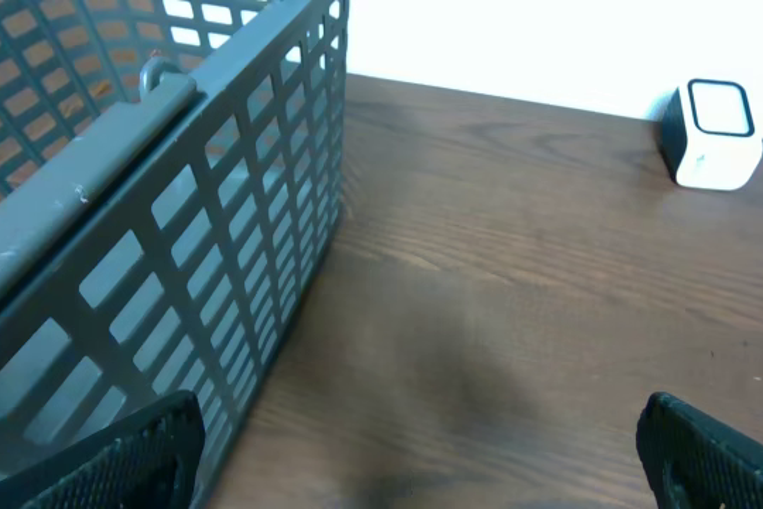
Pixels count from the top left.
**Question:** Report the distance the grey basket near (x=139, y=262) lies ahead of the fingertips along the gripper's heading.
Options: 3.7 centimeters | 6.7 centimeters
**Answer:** 6.7 centimeters

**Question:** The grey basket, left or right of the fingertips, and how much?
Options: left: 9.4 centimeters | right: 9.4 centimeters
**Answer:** left: 9.4 centimeters

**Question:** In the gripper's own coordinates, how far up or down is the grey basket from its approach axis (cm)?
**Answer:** Up: 0.2 centimeters.

